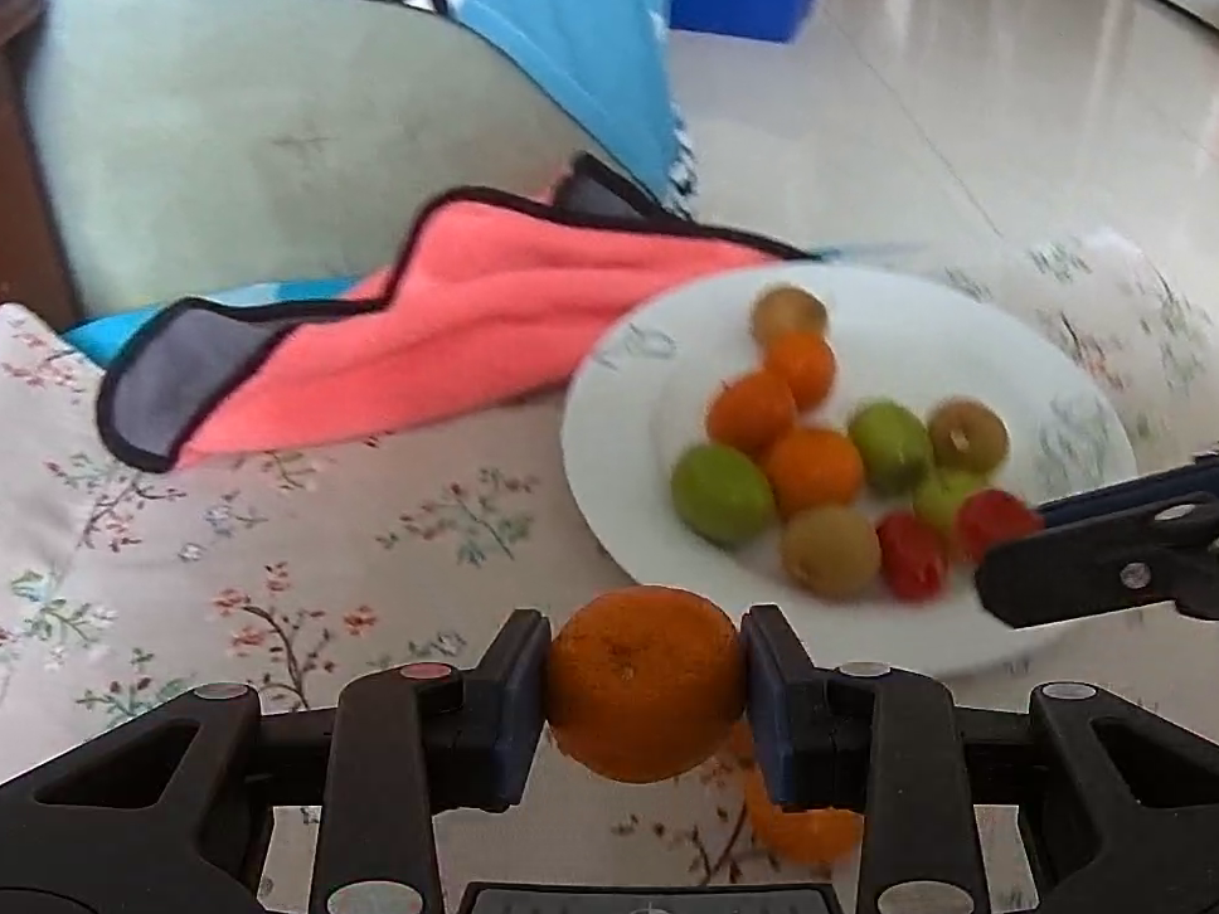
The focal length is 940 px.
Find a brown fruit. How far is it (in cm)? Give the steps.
Location: (829, 548)
Edges: (780, 553), (880, 553)
Apparent span = 880 - 780 = 100 px
Actual span ≈ 3.0 cm
Depth = focal length * actual span / apparent span = 940 * 3.0 / 100 = 28.2 cm
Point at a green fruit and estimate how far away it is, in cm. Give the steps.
Location: (724, 497)
Edges: (682, 455), (760, 533)
Apparent span = sqrt((760 - 682)^2 + (533 - 455)^2) = 110 px
Actual span ≈ 3.4 cm
Depth = focal length * actual span / apparent span = 940 * 3.4 / 110 = 29.1 cm
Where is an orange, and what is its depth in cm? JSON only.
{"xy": [647, 685], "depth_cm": 13.1}
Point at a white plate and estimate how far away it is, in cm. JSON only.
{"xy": [906, 338], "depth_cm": 37.5}
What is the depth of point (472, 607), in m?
0.279
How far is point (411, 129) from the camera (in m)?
0.406
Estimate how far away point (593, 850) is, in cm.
21.6
